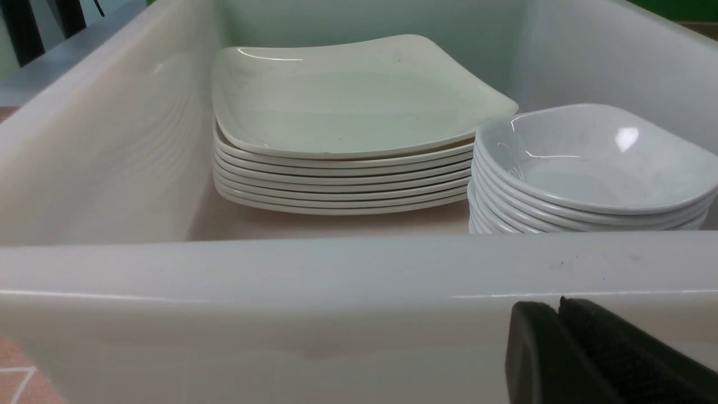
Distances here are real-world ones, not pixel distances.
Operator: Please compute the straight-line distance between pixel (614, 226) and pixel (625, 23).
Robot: 23.3 centimeters
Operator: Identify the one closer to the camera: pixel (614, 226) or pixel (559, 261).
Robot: pixel (559, 261)
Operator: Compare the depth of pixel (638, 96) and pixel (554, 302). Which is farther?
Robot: pixel (638, 96)
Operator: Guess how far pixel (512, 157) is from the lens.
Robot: 33.0 centimeters
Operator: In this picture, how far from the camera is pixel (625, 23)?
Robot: 40.5 centimeters
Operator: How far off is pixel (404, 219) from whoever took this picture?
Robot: 40.3 centimeters
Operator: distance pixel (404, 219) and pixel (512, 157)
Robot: 10.6 centimeters
